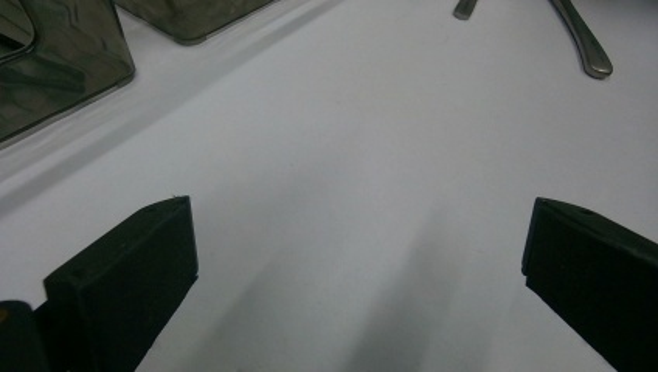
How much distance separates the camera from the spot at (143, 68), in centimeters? Approximately 18.0 cm.
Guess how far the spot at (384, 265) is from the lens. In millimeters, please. Approximately 135 mm.
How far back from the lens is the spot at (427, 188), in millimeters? Approximately 160 mm.
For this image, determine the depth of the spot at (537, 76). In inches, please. Approximately 9.0 in.
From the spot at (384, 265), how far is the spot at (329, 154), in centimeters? Approximately 6.0 cm.
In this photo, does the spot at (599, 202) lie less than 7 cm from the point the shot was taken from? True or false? False.
